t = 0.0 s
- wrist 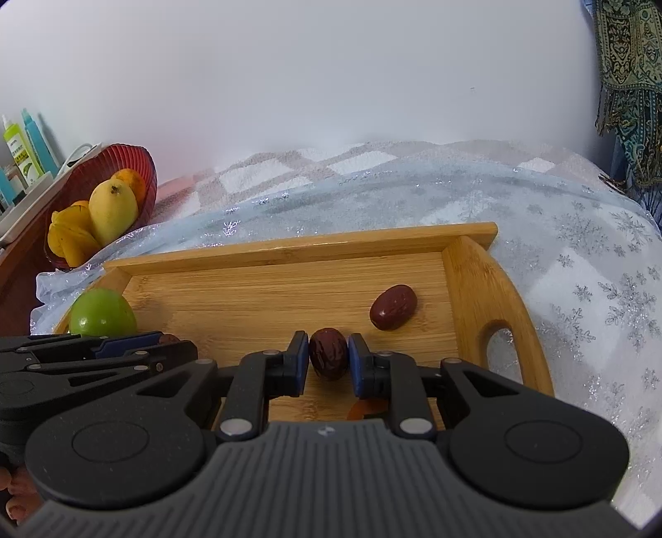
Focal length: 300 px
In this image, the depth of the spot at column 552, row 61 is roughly 305 mm.
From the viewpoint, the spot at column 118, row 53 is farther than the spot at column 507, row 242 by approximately 139 mm.
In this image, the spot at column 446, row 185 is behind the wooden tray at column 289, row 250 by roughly 65 mm.
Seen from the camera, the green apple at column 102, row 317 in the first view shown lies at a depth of 180 mm.
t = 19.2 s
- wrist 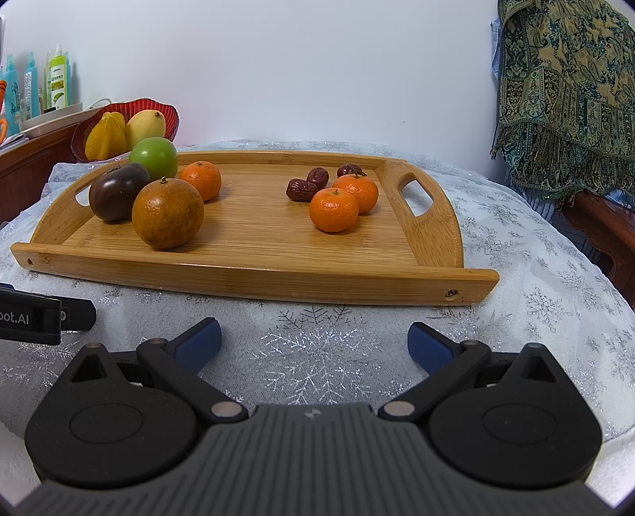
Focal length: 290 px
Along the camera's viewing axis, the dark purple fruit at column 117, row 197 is 209 mm out.
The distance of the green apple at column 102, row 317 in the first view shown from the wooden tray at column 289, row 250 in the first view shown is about 155 mm.
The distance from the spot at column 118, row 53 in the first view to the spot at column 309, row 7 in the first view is 358 mm.
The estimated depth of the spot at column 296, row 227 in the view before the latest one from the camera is 293 mm.
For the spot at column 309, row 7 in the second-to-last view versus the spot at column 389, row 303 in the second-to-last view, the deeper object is the spot at column 309, row 7 in the second-to-last view.
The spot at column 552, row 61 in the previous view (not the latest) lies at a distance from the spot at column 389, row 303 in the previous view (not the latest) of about 482 mm.
